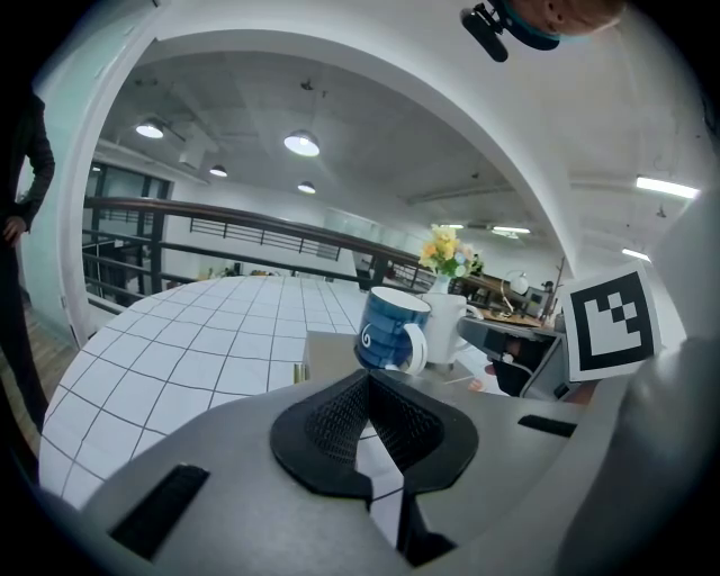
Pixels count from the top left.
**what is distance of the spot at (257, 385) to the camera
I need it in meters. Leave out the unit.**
0.2

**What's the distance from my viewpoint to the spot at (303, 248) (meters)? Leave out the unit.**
5.4

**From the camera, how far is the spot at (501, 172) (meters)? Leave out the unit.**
1.2

